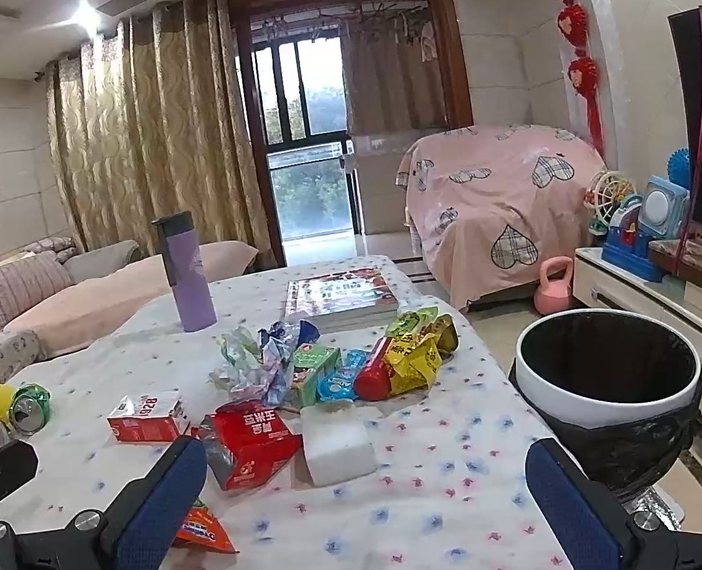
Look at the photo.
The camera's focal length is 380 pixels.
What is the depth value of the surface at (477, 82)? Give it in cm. about 218.2cm
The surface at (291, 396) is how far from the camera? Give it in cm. about 35.4cm
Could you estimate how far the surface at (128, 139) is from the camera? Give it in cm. about 218.7cm
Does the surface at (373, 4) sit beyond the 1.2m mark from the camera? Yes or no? yes
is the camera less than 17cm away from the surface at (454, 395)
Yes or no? no
